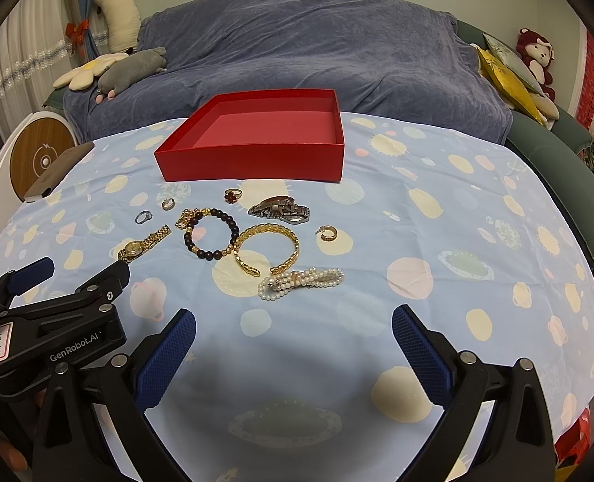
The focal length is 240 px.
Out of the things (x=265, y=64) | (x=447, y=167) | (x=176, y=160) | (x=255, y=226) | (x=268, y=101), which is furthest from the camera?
(x=265, y=64)

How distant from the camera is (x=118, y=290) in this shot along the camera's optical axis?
0.375 ft

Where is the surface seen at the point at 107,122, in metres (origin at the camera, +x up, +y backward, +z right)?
(0.567, -0.785, -0.904)

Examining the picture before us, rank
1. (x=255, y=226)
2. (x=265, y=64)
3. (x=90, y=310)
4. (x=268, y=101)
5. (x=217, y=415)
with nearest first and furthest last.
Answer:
1. (x=90, y=310)
2. (x=217, y=415)
3. (x=255, y=226)
4. (x=268, y=101)
5. (x=265, y=64)

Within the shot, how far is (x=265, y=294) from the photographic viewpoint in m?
0.19

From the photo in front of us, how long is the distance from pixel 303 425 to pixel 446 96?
42.59 inches

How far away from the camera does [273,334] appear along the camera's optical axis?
6.65 inches

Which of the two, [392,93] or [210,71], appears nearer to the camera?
[392,93]

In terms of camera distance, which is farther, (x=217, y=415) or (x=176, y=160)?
(x=176, y=160)

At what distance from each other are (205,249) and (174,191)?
0.12 m

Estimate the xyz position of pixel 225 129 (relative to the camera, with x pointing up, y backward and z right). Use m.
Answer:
(0.200, -0.389, -0.128)

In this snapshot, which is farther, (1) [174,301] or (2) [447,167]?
(2) [447,167]

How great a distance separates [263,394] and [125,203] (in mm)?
293

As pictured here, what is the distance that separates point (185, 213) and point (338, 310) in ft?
0.63

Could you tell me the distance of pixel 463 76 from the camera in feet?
2.56

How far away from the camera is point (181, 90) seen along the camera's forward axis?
752 mm

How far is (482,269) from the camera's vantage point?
0.655ft

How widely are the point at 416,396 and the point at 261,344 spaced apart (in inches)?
4.82

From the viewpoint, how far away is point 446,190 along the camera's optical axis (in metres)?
0.28

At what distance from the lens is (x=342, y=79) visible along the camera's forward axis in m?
0.72

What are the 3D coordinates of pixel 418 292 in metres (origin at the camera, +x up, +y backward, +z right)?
(-0.045, -0.189, 0.106)

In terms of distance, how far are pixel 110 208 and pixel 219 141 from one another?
0.669ft

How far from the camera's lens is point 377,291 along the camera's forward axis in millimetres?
191
